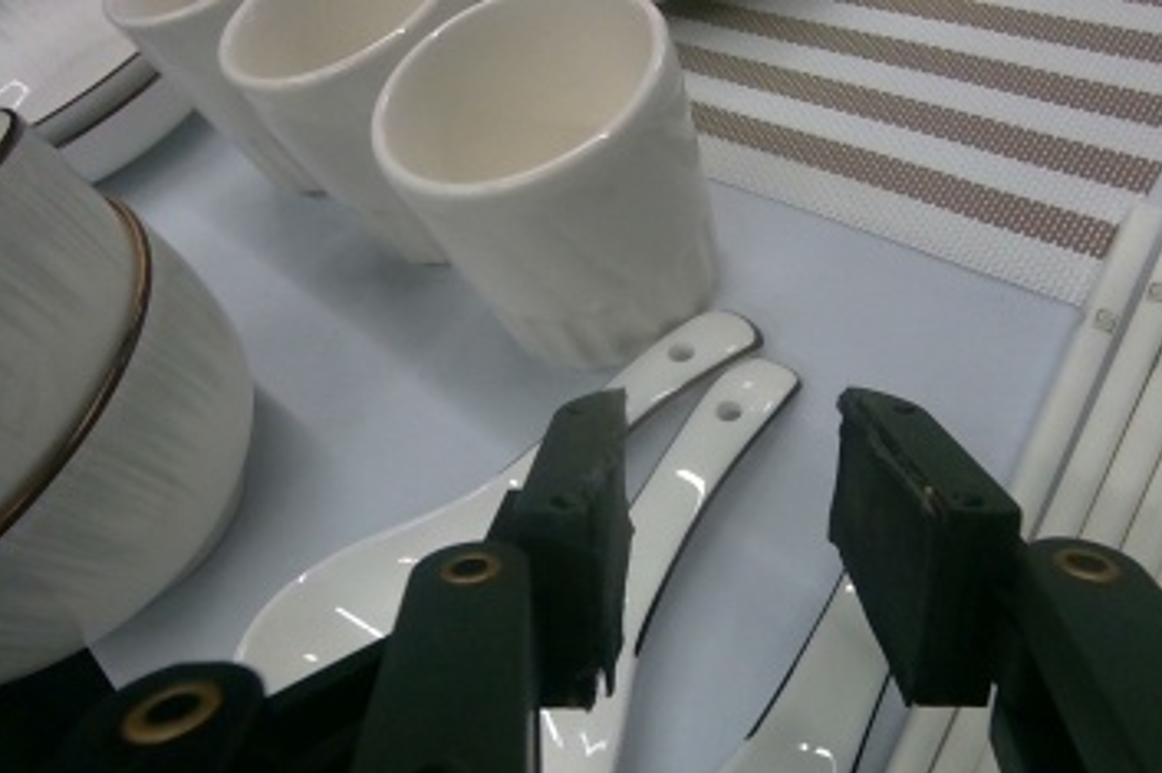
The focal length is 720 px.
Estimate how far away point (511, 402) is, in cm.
18.6
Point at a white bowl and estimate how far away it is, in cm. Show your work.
Position in the image: (116, 527)
Opposite edges: (44, 663), (206, 292)
Size in the image = √((206 - 44)² + (663 - 292)²) = 405 px
Physical size ≈ 8.2 cm
Distance = focal length × physical size / size in the image = 720 × 8.2 / 405 = 14.6 cm
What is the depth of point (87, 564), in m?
0.13
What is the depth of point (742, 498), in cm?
16.0
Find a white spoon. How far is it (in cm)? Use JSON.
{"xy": [330, 610], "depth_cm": 15.3}
